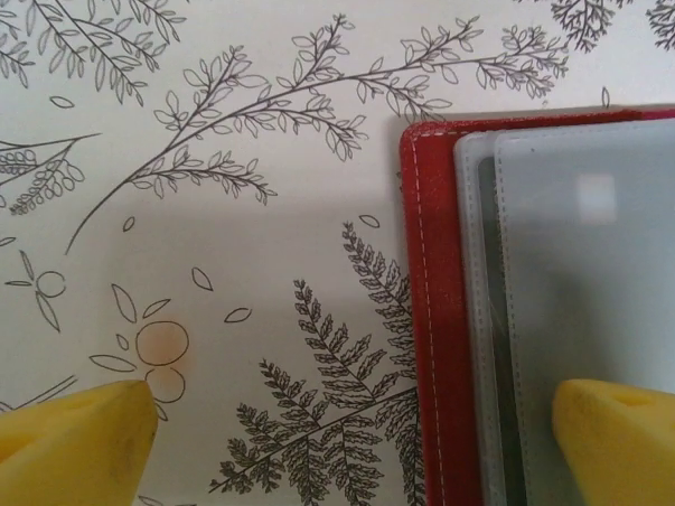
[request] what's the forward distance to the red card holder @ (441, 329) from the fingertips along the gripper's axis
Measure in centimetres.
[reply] 1.3
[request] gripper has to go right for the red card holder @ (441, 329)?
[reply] Yep
